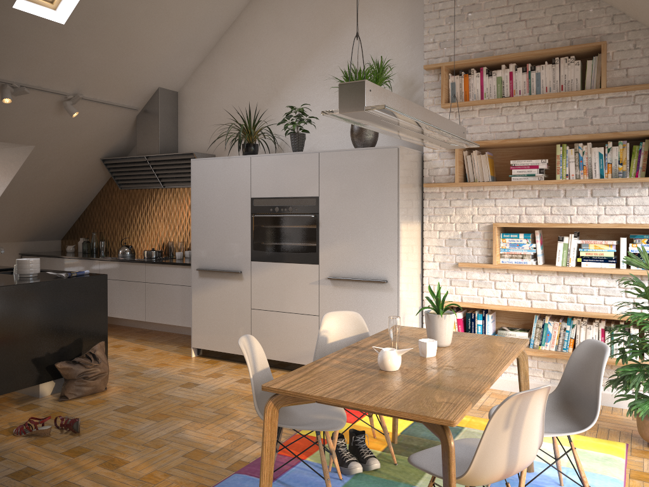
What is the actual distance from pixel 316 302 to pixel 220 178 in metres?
1.56

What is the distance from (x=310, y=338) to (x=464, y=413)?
3095 mm

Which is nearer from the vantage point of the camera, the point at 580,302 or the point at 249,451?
the point at 249,451

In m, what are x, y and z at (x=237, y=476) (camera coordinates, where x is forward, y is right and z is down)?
(3.06, -0.47, 1.40)

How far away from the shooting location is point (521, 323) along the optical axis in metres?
4.84

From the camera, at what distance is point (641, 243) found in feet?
13.7

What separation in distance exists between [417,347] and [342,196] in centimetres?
211

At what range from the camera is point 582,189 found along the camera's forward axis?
4.34 m

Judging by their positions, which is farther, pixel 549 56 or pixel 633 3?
pixel 549 56

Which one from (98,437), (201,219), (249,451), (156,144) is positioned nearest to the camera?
(249,451)

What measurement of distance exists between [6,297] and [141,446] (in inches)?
63.8

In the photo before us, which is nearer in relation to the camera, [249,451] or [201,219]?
[249,451]

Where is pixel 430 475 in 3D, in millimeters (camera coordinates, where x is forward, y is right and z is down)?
(3063, 576, 1397)

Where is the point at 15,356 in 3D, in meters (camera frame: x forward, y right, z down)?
(4.22, -2.32, 1.03)

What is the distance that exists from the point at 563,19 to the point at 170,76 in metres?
4.21

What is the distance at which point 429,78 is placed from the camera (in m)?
4.93

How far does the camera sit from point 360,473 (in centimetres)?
309

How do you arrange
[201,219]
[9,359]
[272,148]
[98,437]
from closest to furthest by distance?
[98,437] → [9,359] → [201,219] → [272,148]

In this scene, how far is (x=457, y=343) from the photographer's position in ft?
9.86

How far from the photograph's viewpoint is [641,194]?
414cm

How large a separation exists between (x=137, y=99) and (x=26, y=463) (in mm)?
4296

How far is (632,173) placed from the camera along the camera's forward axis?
419 cm

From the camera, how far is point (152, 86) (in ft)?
21.2
